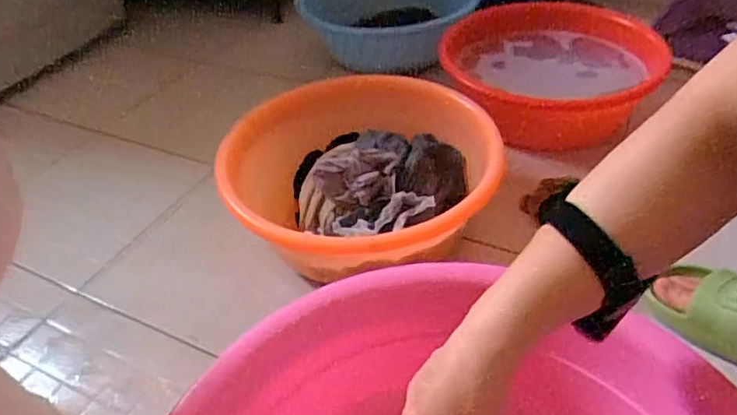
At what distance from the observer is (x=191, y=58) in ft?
3.941

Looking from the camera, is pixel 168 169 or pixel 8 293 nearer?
pixel 8 293

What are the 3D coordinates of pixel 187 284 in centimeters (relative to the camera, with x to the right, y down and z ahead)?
(-24.3, 10.3, 77.7)

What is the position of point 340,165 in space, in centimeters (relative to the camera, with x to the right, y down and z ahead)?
(-3.7, -5.5, 73.8)

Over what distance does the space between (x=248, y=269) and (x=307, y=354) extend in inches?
11.80

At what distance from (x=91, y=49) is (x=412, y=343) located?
1.025 m

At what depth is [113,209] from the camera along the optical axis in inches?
34.43

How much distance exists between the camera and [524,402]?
52.3cm

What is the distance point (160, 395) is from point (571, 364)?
442 millimetres

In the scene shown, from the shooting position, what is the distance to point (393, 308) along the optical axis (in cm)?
54.0

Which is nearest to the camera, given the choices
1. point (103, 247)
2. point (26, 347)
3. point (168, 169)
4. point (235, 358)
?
point (235, 358)

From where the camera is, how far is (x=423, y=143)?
811 millimetres

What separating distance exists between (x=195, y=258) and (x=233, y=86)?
63.2cm

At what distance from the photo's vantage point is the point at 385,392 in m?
0.556

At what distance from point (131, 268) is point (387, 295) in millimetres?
444

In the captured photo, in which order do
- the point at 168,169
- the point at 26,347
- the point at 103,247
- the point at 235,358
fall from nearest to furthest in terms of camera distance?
the point at 235,358 → the point at 26,347 → the point at 103,247 → the point at 168,169

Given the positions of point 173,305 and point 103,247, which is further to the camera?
point 103,247

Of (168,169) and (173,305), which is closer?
(173,305)

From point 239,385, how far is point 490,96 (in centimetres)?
55.2

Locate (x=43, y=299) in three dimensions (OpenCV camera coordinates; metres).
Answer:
(-0.434, 0.122, 0.771)

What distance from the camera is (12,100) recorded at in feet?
3.938

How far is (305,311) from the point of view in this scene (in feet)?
1.680

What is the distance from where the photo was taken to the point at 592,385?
20.40 inches
